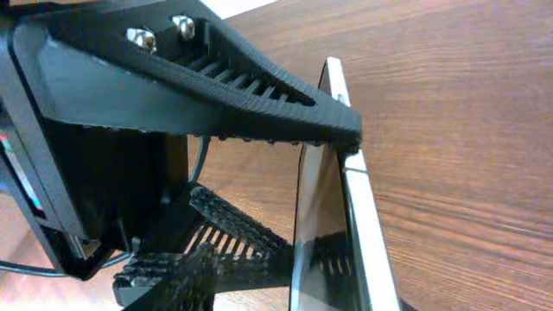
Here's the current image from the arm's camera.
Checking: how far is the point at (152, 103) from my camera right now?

6.5 cm.

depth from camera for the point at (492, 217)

20.8 cm.

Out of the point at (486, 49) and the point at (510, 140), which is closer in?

The point at (510, 140).

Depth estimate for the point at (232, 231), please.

13.9 cm.

